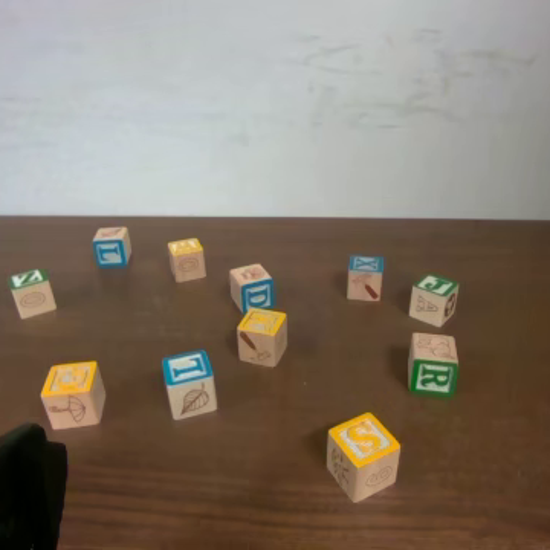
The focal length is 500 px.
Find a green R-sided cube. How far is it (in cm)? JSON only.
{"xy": [431, 367], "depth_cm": 33.6}
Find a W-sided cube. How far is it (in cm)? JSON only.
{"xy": [187, 372], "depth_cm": 32.2}
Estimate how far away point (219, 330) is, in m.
0.416
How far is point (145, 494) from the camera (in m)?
0.279
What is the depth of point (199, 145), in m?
0.585
